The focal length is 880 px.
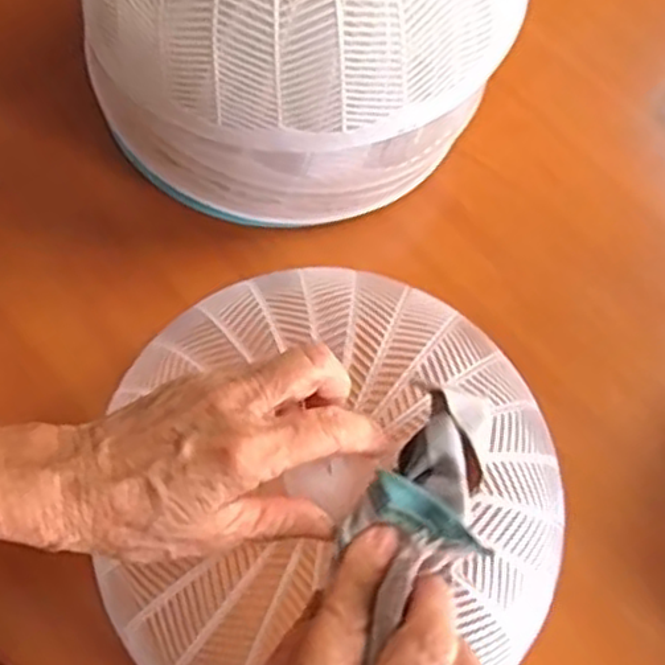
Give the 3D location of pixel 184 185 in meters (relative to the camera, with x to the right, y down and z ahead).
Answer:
(-0.089, -0.088, 0.512)

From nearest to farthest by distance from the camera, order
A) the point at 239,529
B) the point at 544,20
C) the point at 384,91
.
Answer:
the point at 239,529 → the point at 384,91 → the point at 544,20

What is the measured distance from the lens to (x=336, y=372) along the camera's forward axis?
36.3 cm

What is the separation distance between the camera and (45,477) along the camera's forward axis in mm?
323

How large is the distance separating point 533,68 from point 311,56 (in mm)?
242

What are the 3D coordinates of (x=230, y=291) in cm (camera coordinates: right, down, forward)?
(-5.4, -2.2, 45.4)

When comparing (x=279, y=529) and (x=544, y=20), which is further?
(x=544, y=20)

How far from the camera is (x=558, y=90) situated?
605 mm

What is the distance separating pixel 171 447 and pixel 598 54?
45.0 cm

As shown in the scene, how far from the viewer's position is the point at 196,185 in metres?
0.508

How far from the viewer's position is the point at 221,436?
335mm

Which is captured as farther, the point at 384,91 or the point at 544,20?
the point at 544,20

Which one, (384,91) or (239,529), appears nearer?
(239,529)

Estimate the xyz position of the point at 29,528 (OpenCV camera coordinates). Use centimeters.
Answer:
(-11.2, 7.2, 32.0)

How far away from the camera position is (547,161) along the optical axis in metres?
0.590

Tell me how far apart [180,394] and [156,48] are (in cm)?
18.5

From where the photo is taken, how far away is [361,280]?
1.464 feet

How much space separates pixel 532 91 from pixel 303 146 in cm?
22.8

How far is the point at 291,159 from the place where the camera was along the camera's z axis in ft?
1.490

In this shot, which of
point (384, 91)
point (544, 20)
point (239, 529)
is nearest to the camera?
point (239, 529)

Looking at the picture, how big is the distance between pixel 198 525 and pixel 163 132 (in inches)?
9.25

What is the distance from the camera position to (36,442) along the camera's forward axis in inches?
13.25

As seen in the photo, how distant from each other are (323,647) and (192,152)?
0.268 meters
